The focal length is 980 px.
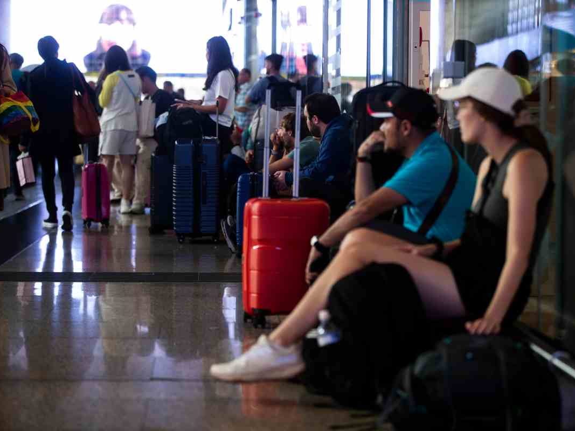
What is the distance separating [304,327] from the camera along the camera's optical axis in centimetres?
349

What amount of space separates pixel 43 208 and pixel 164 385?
827cm

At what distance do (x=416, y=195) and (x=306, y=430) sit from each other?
43.1 inches

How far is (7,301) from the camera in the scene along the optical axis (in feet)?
17.9

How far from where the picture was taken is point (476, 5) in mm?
5314

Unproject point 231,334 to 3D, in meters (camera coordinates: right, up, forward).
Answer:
(-0.26, -0.56, 4.57)

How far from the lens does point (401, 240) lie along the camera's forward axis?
3695mm

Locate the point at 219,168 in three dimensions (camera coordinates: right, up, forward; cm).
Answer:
(-57, 39, 816)

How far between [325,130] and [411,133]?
2488 mm

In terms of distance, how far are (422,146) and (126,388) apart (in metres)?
1.48

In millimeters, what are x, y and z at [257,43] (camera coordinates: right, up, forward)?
(-533, 3095, 17572)

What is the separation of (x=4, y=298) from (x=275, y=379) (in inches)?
100

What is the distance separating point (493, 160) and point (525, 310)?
612 millimetres

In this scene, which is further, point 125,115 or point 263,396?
point 125,115

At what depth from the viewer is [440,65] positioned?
5.87 m

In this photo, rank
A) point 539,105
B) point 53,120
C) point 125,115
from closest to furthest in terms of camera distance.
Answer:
point 539,105
point 53,120
point 125,115

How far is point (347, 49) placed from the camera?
911cm

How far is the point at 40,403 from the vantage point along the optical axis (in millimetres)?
3391

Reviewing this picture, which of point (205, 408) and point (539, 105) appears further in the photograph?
point (539, 105)

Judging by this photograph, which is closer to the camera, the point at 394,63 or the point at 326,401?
the point at 326,401

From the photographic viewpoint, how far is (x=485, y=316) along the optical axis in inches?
124

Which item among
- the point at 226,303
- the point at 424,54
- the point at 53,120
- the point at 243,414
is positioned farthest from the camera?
the point at 53,120

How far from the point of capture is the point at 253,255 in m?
4.55
